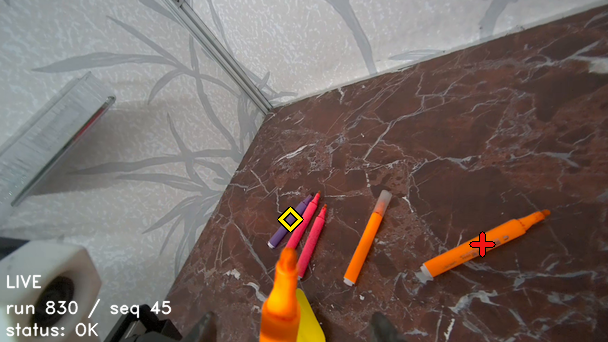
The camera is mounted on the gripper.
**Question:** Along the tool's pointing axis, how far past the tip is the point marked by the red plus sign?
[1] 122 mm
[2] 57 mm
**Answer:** 1

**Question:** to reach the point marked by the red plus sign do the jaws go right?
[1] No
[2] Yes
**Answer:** 2

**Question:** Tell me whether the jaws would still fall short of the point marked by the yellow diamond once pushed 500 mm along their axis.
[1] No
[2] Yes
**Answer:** 1

